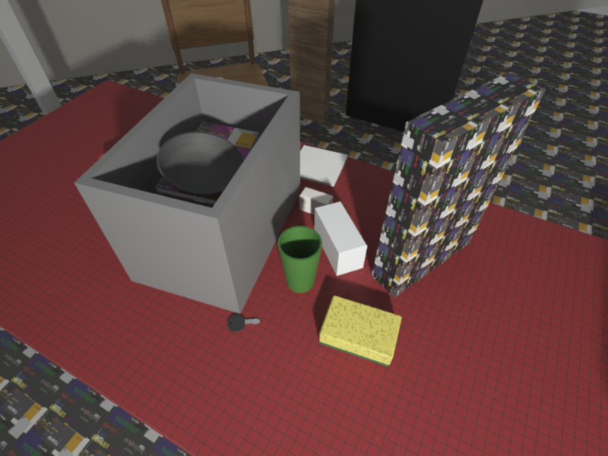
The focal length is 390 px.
i need the depth for the key at (239, 322)
(Unit: centimeters) Reply in plain English.
Approximately 60.3 centimetres.

How far from the camera would you say the box at (450, 177) is in centimeters? Reply in plain English.
It's about 47.3 centimetres away.

Say the depth of pixel (253, 409). (Unit: centimeters) Reply in plain English.
It's 52.2 centimetres away.

Please determine whether the block at (313, 200) is closer to the camera than the sponge at (360, 330). (Y/N)
N

Determine the distance from the block at (313, 200) to the box at (450, 177). (Unit: centimeters) Reply in plain English.
Best guess: 30.4 centimetres.

what is distance of pixel (89, 187) to the camera
(Unit: centimeters) Reply in plain English.
About 49.1 centimetres from the camera.

how far away is pixel (402, 292) from the camera in this shot
(Unit: centimeters) Reply in plain English.
The depth is 64.3 centimetres.

As seen in the photo, which lies farther from the camera: pixel (308, 92) or pixel (473, 122)? Reply in plain English.
It's pixel (308, 92).

